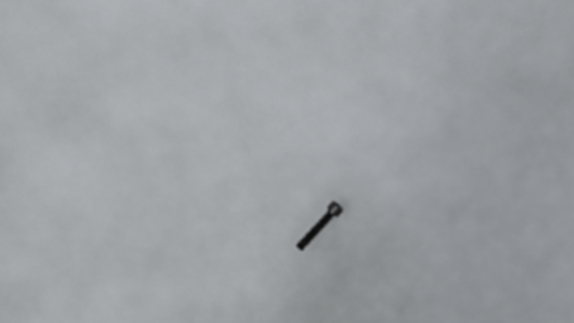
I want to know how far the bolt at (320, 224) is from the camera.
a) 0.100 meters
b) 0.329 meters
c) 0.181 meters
b)
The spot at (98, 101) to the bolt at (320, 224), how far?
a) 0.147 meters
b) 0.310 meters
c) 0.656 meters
a)
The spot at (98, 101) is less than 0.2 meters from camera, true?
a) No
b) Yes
a)
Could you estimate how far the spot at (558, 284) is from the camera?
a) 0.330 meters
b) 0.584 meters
a)
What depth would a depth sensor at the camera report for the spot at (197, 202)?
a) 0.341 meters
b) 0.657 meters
a)
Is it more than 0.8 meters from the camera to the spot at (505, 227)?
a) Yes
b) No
b)
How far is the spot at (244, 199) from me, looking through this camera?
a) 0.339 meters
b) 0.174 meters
a)
